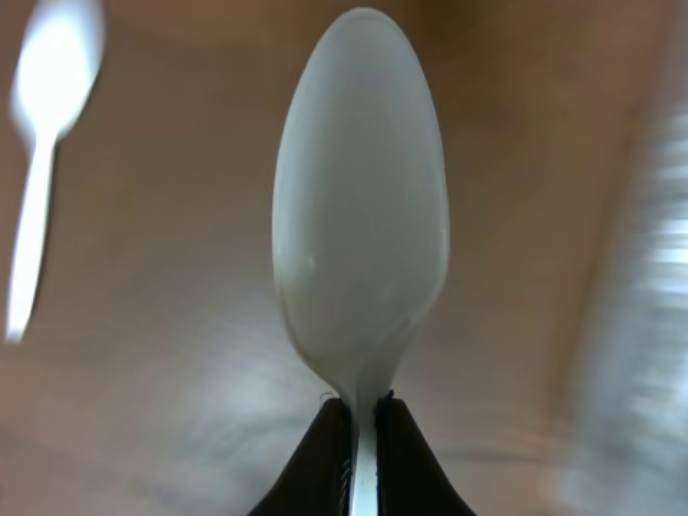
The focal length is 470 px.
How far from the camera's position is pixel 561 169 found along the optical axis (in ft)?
0.822

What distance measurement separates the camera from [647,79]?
24.7 cm

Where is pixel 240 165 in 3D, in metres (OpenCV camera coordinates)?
(-0.054, -0.048, 0.246)

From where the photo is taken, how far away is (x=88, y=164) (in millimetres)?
244

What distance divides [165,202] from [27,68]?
0.313 ft

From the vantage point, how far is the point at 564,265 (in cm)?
25.5

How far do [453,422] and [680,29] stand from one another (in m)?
0.249

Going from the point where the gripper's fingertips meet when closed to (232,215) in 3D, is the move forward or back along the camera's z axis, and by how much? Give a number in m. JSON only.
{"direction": "forward", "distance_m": 0.153}

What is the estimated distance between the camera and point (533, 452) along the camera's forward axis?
26.4 centimetres

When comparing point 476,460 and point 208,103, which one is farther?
point 476,460

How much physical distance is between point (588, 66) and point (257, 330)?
9.01 inches

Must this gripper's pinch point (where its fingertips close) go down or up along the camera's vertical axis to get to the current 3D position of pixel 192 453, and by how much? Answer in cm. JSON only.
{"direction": "down", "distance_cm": 7.5}

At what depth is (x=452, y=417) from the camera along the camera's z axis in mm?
261

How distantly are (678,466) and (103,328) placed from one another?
337 millimetres

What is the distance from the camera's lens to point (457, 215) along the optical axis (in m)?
0.251

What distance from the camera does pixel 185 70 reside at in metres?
0.241

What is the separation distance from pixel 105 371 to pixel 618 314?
286mm

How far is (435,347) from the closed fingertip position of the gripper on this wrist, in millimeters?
170

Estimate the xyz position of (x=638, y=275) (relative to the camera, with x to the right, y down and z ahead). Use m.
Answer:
(0.166, 0.010, 0.255)

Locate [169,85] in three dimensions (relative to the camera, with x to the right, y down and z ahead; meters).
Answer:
(-0.090, -0.089, 0.241)

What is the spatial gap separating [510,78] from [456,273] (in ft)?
0.355

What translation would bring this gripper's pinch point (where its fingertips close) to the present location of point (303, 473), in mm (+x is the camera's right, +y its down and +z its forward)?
(-7, -5, -32)

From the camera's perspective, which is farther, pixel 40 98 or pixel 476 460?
pixel 476 460

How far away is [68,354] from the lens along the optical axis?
0.828 ft
